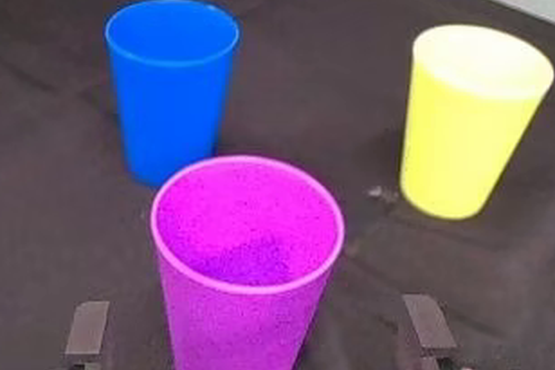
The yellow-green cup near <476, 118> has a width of 0.055 metres.
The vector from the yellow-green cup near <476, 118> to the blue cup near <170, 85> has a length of 0.137 metres.
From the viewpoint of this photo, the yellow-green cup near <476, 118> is 0.315 metres away.
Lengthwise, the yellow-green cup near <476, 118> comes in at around 0.097 metres.
